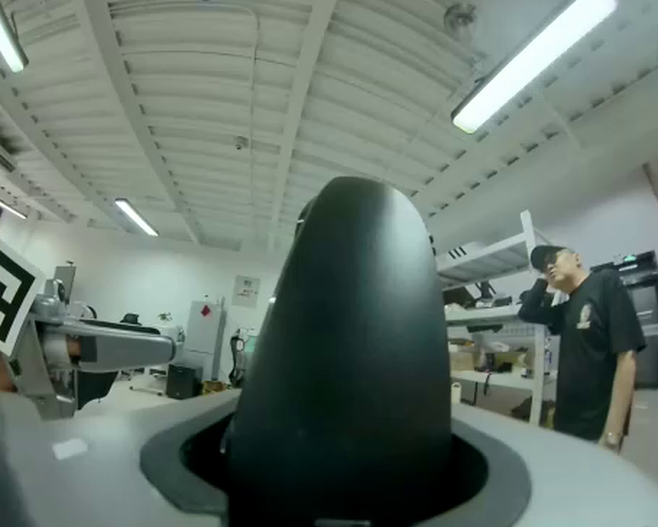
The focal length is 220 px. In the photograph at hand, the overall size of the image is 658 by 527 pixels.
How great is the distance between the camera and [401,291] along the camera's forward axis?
0.305 ft

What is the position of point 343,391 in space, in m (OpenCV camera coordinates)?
(0.005, 0.045, 0.069)

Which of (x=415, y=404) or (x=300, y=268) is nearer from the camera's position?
(x=415, y=404)

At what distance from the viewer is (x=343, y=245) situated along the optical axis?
10.0cm

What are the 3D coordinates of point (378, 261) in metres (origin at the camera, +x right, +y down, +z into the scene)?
(0.022, -0.001, 0.098)

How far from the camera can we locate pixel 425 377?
76mm

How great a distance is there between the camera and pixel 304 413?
0.07m

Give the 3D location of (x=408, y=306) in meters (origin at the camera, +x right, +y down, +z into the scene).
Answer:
(0.035, 0.018, 0.091)

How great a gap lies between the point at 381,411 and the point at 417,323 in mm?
40

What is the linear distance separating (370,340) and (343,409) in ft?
0.09

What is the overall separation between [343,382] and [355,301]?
0.03 metres

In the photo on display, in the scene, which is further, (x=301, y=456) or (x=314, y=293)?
(x=314, y=293)

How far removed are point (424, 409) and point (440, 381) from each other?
15 millimetres

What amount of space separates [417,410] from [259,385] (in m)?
0.06

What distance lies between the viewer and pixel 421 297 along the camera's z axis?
9.4cm

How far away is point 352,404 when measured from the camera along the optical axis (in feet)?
0.22

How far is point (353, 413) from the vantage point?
0.07m

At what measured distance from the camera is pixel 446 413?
0.232 feet

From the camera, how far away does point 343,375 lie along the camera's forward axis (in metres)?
0.07
